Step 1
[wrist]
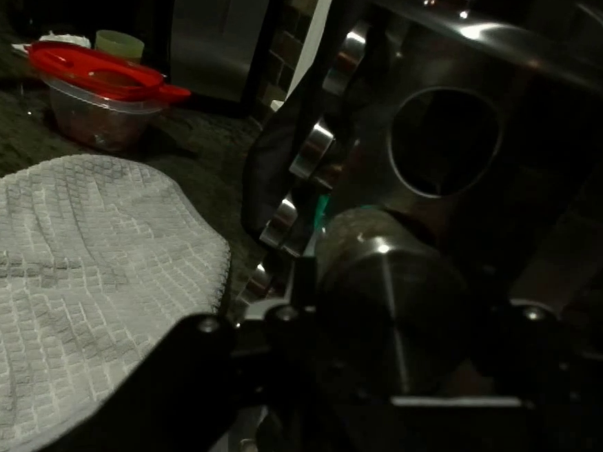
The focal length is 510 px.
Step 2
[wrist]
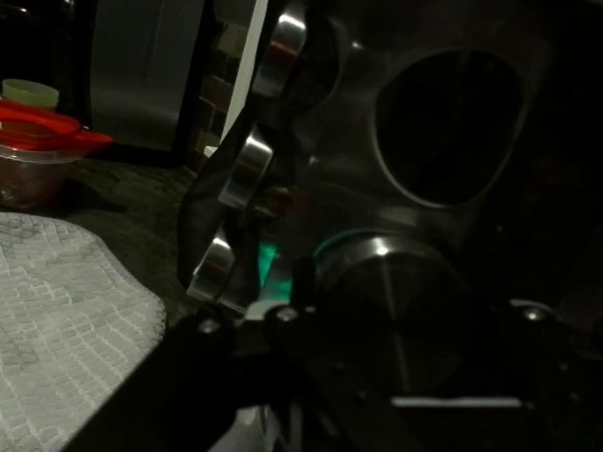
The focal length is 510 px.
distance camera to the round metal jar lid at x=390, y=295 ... 13.5 centimeters
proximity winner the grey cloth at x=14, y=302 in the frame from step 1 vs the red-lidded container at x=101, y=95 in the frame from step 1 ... the grey cloth
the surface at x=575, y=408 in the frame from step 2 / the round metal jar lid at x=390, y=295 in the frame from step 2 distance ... 5.5 centimeters
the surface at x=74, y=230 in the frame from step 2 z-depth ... 61.3 centimeters
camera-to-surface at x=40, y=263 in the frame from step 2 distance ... 53.7 centimeters
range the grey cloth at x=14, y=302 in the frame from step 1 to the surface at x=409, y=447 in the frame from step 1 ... 44.8 centimeters
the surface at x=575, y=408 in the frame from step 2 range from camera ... 8.7 centimeters
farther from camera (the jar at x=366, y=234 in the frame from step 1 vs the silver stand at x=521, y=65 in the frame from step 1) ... the silver stand
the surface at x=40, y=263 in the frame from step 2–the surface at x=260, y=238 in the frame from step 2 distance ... 39.6 centimeters
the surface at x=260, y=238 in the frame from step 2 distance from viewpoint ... 24.2 centimeters
